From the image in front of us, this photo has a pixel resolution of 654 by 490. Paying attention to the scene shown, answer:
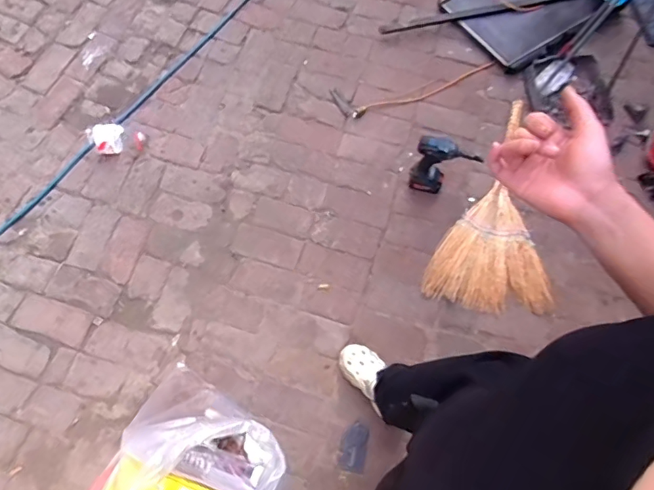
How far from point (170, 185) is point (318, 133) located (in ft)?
1.83

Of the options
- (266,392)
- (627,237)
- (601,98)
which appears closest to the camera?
(627,237)

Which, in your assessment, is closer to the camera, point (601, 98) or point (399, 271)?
point (399, 271)

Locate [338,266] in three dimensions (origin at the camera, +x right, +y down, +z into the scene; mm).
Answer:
(40, 73, 1615)

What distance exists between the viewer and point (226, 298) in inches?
61.78

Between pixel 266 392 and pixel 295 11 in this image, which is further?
pixel 295 11

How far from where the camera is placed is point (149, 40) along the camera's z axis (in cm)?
187.1

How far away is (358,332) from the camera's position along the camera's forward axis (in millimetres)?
1534

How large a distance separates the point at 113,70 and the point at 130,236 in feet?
2.23

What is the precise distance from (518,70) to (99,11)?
1.66 m

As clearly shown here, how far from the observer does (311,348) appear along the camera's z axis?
1.52 m

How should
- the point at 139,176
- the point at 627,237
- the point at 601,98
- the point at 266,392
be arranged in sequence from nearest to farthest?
the point at 627,237, the point at 266,392, the point at 139,176, the point at 601,98

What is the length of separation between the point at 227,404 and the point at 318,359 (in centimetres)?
80.5

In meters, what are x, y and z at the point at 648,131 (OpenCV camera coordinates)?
(1.232, -0.435, 1.855)

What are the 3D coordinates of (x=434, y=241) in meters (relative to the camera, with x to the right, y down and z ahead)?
(0.364, -0.013, 1.642)

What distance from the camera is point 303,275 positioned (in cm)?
159.6

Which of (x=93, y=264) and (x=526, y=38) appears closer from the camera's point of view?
(x=93, y=264)

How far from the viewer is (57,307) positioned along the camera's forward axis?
1.52 m

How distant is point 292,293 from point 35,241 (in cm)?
86.2

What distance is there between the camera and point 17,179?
65.29 inches

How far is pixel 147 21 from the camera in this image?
74.98 inches

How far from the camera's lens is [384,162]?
174.1 cm

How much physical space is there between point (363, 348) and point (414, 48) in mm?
1207
